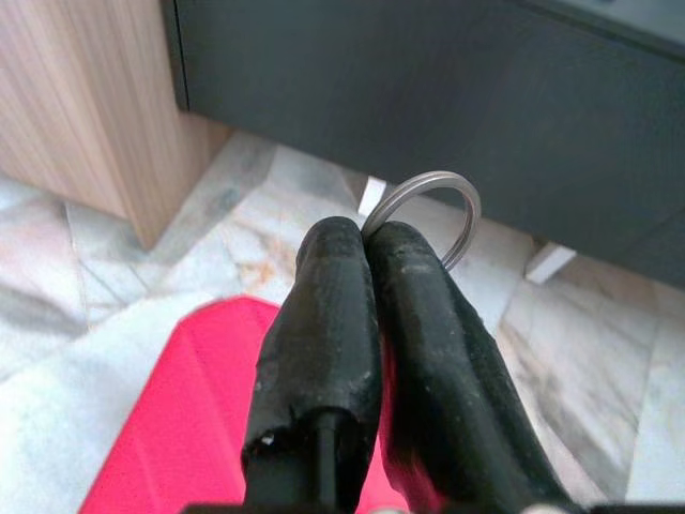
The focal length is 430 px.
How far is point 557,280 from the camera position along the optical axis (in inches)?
39.43

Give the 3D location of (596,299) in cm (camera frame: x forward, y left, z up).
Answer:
(99.0, -59.7, -11.3)

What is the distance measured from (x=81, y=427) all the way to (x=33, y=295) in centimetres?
25.8

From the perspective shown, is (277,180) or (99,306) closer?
(99,306)

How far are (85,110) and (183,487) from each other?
504 millimetres

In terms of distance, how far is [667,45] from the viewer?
0.469m

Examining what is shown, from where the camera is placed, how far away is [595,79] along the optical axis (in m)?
0.516

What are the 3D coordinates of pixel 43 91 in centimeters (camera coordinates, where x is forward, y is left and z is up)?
(56.2, 38.0, 20.5)

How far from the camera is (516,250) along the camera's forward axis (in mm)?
1033

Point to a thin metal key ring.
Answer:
[434, 205]

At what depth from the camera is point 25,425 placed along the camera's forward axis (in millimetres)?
656

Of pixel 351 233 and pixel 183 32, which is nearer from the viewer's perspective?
pixel 351 233

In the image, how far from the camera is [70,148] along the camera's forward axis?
2.120 ft

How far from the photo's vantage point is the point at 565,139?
0.589 metres

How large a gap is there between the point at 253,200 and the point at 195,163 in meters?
0.144

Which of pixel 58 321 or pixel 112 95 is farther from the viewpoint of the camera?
pixel 58 321

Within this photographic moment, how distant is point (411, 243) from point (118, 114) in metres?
0.647

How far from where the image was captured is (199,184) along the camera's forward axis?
959 mm
